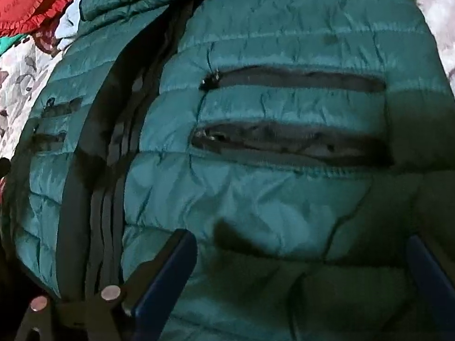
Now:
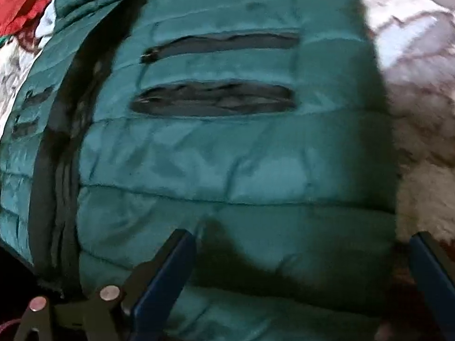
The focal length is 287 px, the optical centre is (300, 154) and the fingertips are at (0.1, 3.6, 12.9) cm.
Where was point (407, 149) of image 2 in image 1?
out of view
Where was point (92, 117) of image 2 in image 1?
[138, 145]
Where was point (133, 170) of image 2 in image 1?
[205, 219]
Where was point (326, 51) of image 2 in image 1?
[416, 101]
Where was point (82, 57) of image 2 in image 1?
[119, 72]
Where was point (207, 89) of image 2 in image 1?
[290, 134]
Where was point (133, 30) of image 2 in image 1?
[181, 46]
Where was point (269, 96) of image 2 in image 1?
[361, 148]
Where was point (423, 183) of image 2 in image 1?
out of view
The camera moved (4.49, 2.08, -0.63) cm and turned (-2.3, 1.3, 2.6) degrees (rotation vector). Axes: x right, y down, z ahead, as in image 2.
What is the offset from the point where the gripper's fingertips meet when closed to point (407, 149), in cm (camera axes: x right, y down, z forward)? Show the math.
Match in image 1: out of view, so can't triangulate
Depth by eye ≈ 14.9 cm
Right of the camera ≈ 5.9 cm
Down from the camera ≈ -0.2 cm
From the fingertips = (right, down, depth) − fingertips = (5.9, -0.2, 14.9) − (0.1, 3.6, 12.9) = (5.8, -3.8, 2.0) cm
Between the fingers? no
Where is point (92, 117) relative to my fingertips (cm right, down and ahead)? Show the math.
Match in image 1: (138, 145)
Lens distortion: too large to triangulate
Depth by eye ≈ 17.7 cm
Right of the camera ≈ -15.9 cm
Down from the camera ≈ -2.8 cm
From the fingertips = (right, down, depth) − fingertips = (-15.9, -2.8, 17.7) − (0.1, 3.6, 12.9) = (-16.0, -6.4, 4.8) cm
Between the fingers? no
